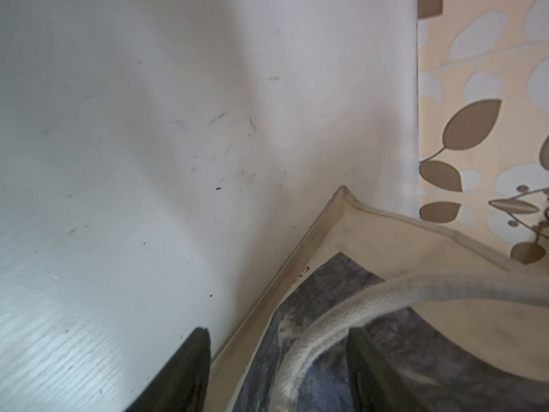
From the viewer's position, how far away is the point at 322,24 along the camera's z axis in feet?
0.800

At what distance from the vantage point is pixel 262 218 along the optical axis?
0.237 m

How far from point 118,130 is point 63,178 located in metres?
0.038

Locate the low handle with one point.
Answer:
(418, 288)

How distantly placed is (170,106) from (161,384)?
150 millimetres

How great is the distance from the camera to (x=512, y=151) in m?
0.434

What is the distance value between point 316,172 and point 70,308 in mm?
242

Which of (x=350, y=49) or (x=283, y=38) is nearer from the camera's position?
(x=283, y=38)

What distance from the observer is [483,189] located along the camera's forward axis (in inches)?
19.78

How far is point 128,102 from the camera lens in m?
0.145

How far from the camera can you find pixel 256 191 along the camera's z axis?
226mm

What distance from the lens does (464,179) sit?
519 mm

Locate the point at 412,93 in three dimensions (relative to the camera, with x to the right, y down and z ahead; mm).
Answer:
(262, -198, 440)

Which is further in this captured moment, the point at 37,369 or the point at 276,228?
the point at 276,228

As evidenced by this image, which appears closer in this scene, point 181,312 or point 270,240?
point 181,312

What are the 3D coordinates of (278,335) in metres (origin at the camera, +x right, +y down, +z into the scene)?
(0.003, 0.099, 0.192)

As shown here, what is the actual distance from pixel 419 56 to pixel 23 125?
57.6 cm

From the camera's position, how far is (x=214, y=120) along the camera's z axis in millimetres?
184
